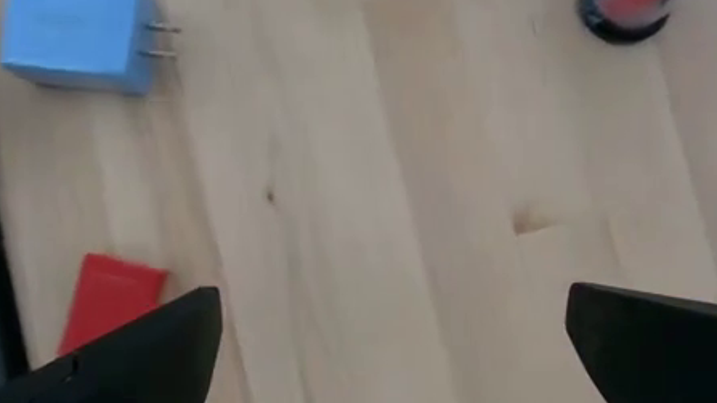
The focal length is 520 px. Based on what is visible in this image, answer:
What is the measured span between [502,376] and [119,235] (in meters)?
0.194

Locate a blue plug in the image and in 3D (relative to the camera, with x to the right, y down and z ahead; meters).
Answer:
(76, 31), at (-0.121, -0.073, 0.223)

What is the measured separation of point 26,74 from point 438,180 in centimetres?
19.4

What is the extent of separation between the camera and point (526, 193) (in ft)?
0.841

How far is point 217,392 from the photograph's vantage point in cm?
23.8

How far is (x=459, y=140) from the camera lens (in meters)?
0.257

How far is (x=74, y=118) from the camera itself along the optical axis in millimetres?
248

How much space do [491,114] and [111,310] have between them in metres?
0.199

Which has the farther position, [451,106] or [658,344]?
[451,106]

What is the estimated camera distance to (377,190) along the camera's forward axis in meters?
0.252

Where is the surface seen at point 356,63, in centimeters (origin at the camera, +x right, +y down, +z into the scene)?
(-0.1, -6.7, 25.8)

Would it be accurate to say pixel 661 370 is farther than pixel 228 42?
No

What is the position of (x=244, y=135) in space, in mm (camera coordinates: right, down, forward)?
(-55, -31, 251)

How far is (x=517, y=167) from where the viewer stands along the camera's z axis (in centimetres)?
25.7

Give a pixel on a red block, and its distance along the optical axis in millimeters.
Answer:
(111,302), 225 millimeters

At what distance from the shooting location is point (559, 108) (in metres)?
0.262

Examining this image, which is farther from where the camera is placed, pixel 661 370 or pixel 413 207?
pixel 413 207

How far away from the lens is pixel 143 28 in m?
0.236

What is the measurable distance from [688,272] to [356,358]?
0.555 ft
